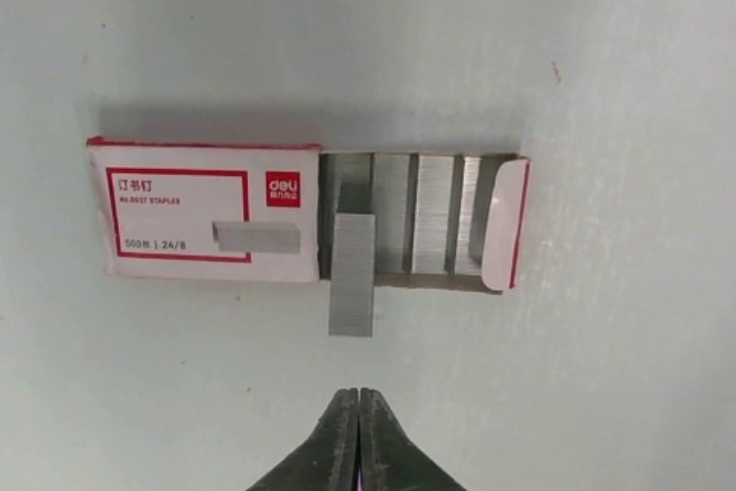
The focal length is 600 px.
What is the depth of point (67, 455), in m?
0.22
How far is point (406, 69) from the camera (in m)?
0.16
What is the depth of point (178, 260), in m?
0.18
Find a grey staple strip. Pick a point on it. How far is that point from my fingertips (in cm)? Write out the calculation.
Where the fingertips would meet: pixel (359, 401), depth ≈ 14.9 cm
Grey staple strip: pixel (352, 266), depth ≈ 17.6 cm
Ahead = object depth - fingertip depth = 17.6 - 14.9 = 2.7 cm
Right of the fingertips ≈ -0.2 cm
Down from the fingertips ≈ -3.7 cm
Straight-line distance = √(ahead² + right² + down²) = √(2.7² + (-0.2)² + (-3.7)²) = 4.6 cm
